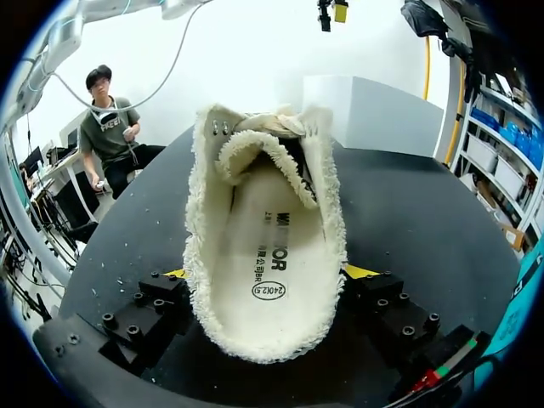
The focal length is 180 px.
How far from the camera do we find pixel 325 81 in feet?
1.14

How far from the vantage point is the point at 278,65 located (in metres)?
1.05

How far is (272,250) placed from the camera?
107 mm

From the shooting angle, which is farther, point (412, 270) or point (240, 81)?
point (240, 81)

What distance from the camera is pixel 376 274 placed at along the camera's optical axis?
0.07 m

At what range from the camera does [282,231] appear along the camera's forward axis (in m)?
0.12

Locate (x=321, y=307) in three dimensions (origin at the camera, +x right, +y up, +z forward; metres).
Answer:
(0.021, -0.046, 0.067)

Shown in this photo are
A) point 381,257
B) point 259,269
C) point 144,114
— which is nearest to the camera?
point 259,269

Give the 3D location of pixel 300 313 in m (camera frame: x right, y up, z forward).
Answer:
(0.013, -0.051, 0.070)

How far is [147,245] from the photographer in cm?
13.5

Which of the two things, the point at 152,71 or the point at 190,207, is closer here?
the point at 190,207

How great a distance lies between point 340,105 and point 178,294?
1.230ft

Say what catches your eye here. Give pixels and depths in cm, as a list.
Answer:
- shoe [267,195]: 14.2 cm
- printed insole [260,255]: 10.4 cm

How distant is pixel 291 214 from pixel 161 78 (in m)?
1.69

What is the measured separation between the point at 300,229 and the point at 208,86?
1481mm

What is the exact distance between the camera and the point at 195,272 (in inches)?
2.73

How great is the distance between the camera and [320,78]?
0.38 metres

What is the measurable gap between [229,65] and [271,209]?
4.688 feet
